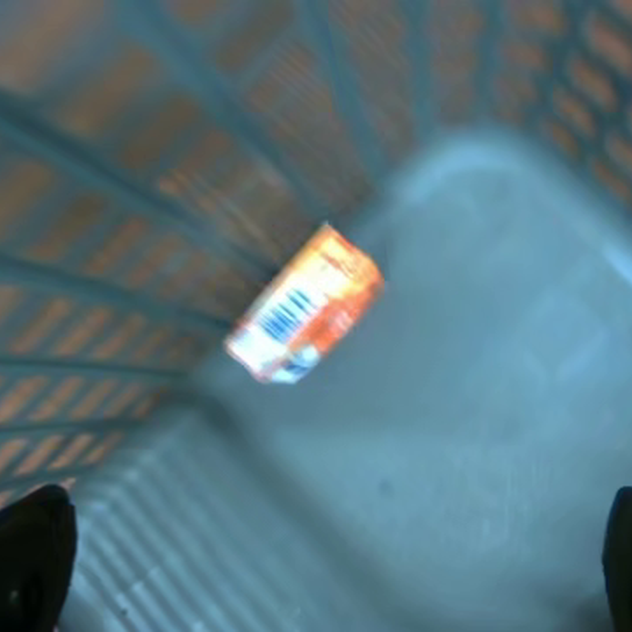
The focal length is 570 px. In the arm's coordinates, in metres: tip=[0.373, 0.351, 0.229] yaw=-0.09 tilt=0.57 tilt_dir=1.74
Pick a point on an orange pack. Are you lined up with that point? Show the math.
Orange pack: pixel (315, 301)
Where the gripper would land: (391, 420)
Offset right in the image ≈ -0.032 m
Offset up in the image ≈ 0.056 m
Image right, in the arm's axes = (cos(yaw), sin(yaw)) = (cos(-0.09), sin(-0.09)) = (0.996, -0.090)
Image up, in the arm's axes = (-sin(yaw), cos(yaw)) = (0.090, 0.996)
Move = offset right × image right + offset up × image up = -0.032 × (0.996, -0.090) + 0.056 × (0.090, 0.996) = (-0.027, 0.059) m
Target = tip + move = (0.373, 0.351) + (-0.027, 0.059) = (0.346, 0.410) m
Distance to move = √((-0.027)² + 0.059²) = 0.065 m
Lined up (within 0.02 m)? 0.065 ≥ 0.02, so no
